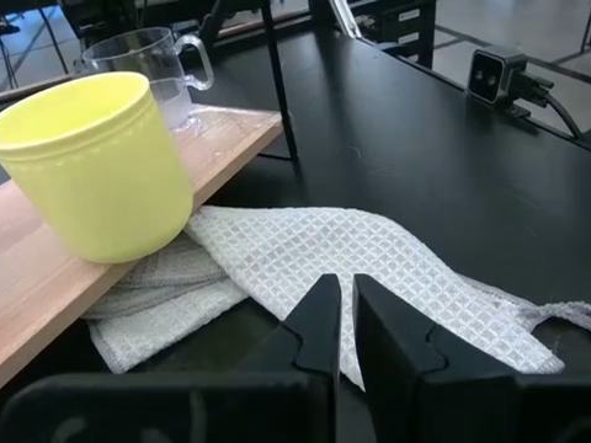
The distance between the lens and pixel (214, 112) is 392 millimetres.
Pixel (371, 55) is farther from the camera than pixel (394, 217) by 256 millimetres.
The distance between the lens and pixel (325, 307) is 82 millimetres.
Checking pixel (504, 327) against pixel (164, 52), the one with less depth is pixel (504, 327).
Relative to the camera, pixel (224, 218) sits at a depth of 290 millimetres.
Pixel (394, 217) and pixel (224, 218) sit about 125 millimetres from each other.
